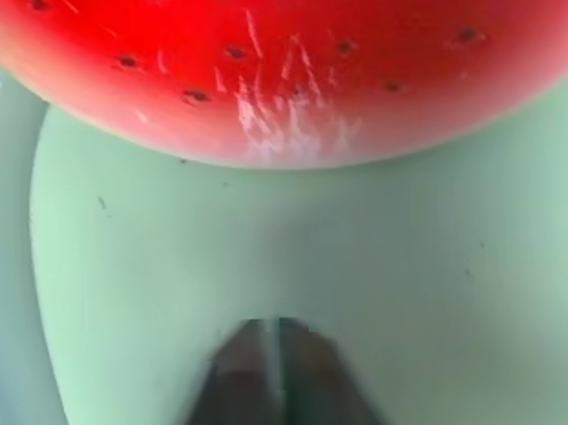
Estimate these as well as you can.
<question>How far does the camera sit from the spot at pixel (282, 267) (m)? Round it.</question>
<answer>0.14 m.</answer>
<question>the camera and the spot at pixel (473, 424) less than 0.1 m apart? Answer yes or no.</question>
<answer>No.</answer>
<question>How far is the spot at pixel (442, 307) from where the picture was taken (m)? Round it.</question>
<answer>0.14 m.</answer>
<question>From the camera, how far is the spot at pixel (537, 163) (m)? Round it.</question>
<answer>0.14 m.</answer>
<question>Find the distance between the spot at pixel (494, 128) and the camera. In m, please. Round it.</question>
<answer>0.14 m.</answer>
<question>Length of the straight line joining the spot at pixel (282, 267) and the spot at pixel (494, 128) (m)? Round it.</question>
<answer>0.05 m.</answer>
